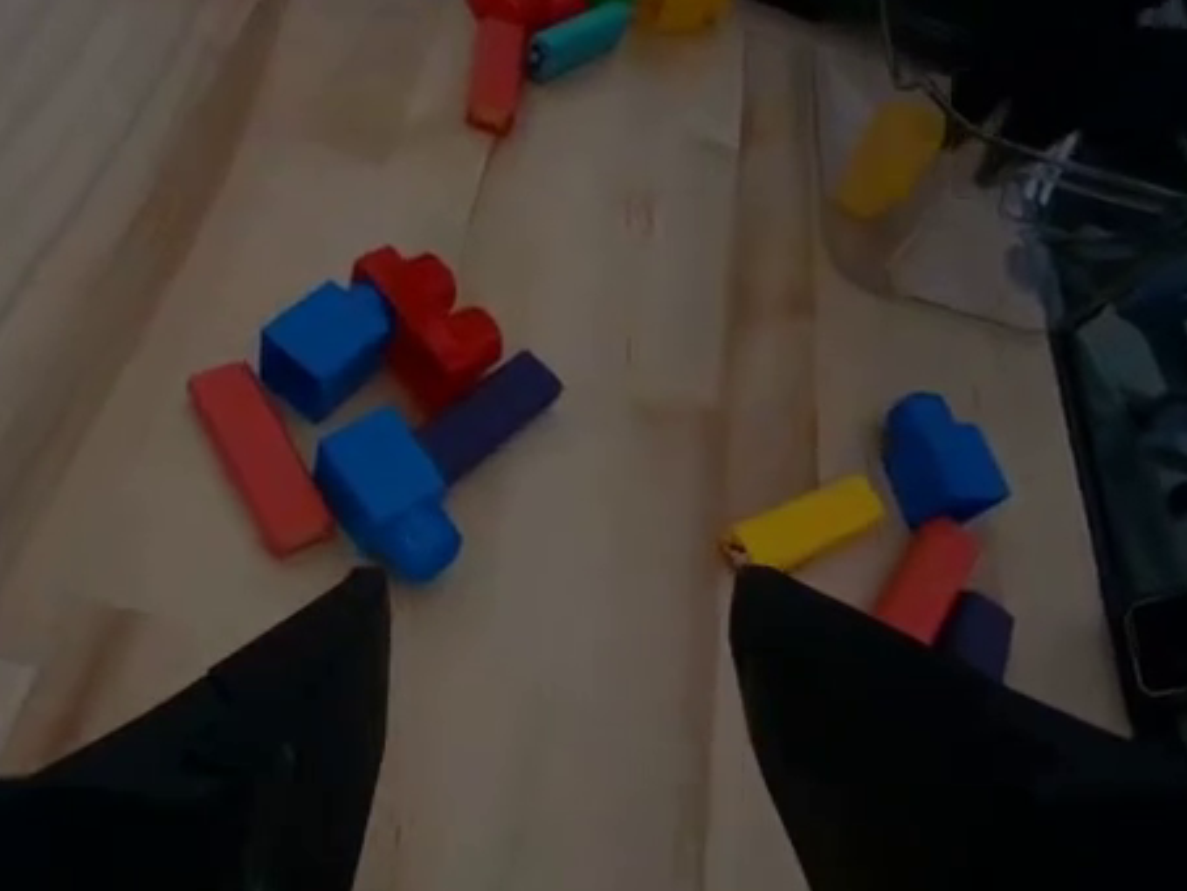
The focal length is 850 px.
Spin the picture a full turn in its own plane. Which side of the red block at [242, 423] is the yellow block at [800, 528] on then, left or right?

right

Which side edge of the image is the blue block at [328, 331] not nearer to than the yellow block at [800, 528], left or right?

right

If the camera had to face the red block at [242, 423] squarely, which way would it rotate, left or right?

left

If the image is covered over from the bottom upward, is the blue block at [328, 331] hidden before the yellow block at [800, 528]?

no

